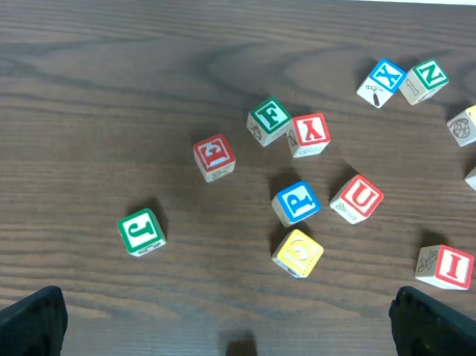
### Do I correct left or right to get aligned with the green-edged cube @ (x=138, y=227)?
Left

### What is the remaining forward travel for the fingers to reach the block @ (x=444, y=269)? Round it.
15 centimeters

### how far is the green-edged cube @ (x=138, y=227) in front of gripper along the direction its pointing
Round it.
17 centimeters

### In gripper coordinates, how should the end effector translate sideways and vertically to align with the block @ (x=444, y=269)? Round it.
19 centimeters right, 12 centimeters down

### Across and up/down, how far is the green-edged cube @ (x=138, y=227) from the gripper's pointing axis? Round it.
7 centimeters left, 8 centimeters down

